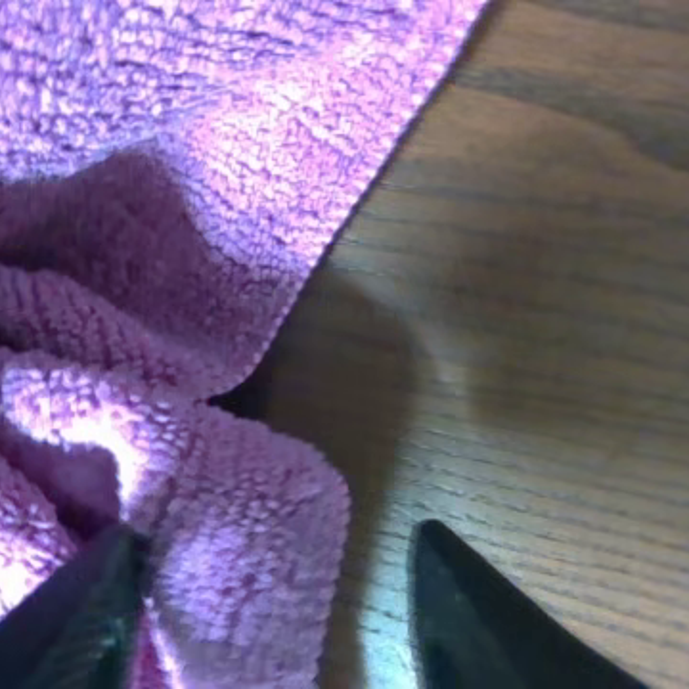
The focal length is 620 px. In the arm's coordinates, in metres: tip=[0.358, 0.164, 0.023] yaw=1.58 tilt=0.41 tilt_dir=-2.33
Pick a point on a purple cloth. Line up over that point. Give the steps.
Purple cloth: pixel (69, 228)
Where the gripper would land: (264, 569)
Offset right in the picture ≈ -0.045 m
Offset up in the picture ≈ 0.051 m
Picture right, in the arm's axes = (cos(yaw), sin(yaw)) = (cos(1.58), sin(1.58)) = (-0.009, 1.000)
Picture up, in the arm's axes = (-sin(yaw), cos(yaw)) = (-1.000, -0.009)
Move = offset right * picture right + offset up * picture up = -0.045 * (-0.009, 1.000) + 0.051 * (-1.000, -0.009) = (-0.051, -0.045) m
Goal = tip + move = (0.358, 0.164) + (-0.051, -0.045) = (0.307, 0.119) m
Distance to move = sqrt((-0.051)^2 + (-0.045)^2) = 0.068 m
Lined up before the move (within 0.02 m)? 0.068 >= 0.02, so no
